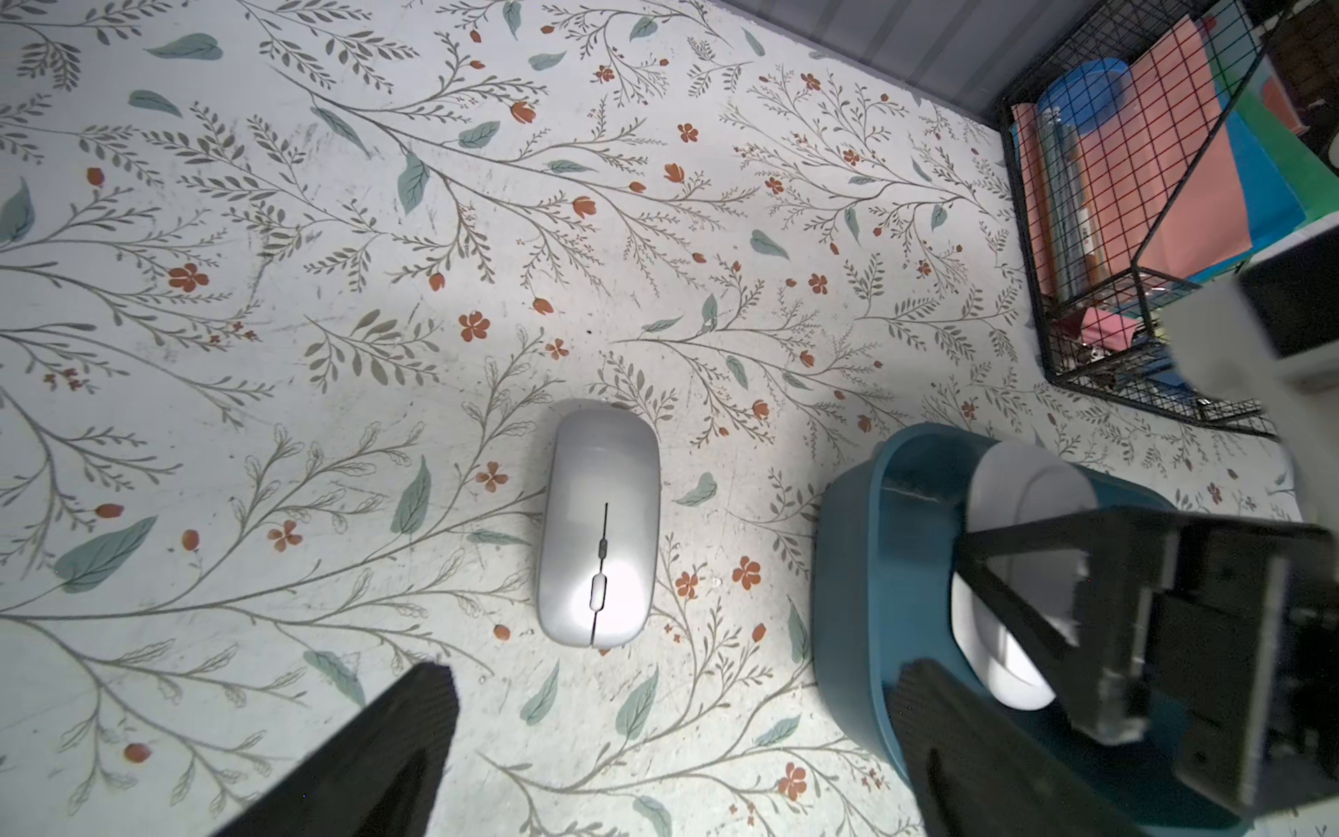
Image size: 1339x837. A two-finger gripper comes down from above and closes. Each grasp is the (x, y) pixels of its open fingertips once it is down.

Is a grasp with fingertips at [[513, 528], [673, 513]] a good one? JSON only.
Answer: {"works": true}

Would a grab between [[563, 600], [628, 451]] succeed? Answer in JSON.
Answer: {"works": false, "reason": "too_narrow"}

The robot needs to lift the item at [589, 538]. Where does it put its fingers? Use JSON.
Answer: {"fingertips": [[520, 515], [669, 527]]}

